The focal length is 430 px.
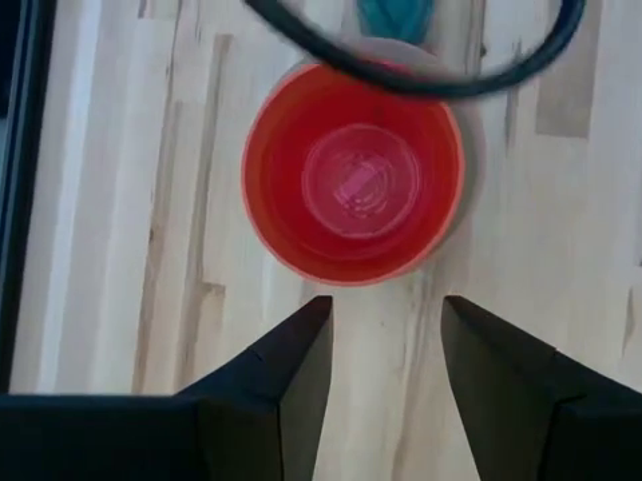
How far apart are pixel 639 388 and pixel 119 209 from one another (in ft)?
1.649

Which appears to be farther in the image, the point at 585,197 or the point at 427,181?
the point at 585,197

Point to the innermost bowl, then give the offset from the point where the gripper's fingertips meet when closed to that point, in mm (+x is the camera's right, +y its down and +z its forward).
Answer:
(352, 190), offset (9, -60, 234)

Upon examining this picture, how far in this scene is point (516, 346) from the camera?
74mm

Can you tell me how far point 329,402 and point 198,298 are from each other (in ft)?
0.525

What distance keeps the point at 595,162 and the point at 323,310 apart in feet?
1.165

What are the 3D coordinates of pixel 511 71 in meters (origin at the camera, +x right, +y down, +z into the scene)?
(0.167, -0.148, 0.370)

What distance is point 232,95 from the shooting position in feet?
1.402

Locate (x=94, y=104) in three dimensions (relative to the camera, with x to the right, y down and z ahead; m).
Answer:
(-0.234, -0.140, 0.460)

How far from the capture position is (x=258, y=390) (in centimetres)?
6.1

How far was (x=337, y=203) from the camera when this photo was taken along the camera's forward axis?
34.4 centimetres

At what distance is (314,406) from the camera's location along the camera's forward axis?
8.2 centimetres

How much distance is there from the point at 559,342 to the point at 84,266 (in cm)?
45.9

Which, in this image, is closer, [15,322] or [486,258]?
[486,258]

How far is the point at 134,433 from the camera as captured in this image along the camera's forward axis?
0.116 feet

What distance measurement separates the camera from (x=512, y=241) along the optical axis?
364 mm

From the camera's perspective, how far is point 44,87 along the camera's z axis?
47.1 centimetres

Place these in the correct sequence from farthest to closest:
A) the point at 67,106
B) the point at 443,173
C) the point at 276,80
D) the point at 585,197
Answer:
the point at 67,106, the point at 276,80, the point at 585,197, the point at 443,173
